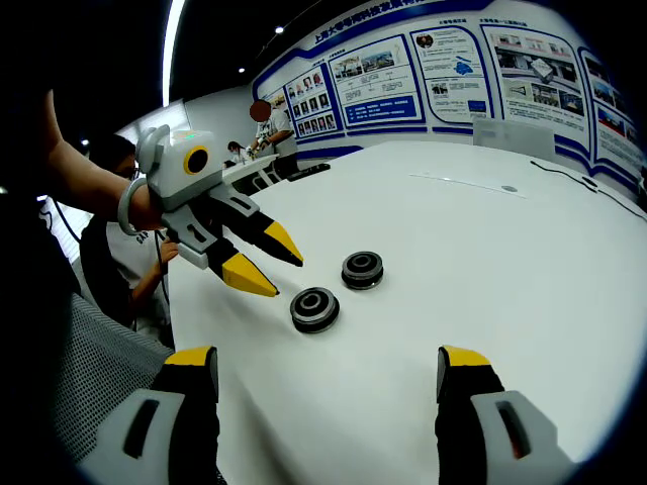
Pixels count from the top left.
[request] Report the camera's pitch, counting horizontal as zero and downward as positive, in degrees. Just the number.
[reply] 30
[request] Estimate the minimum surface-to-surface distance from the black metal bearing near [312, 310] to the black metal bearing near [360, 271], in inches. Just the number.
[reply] 1.0
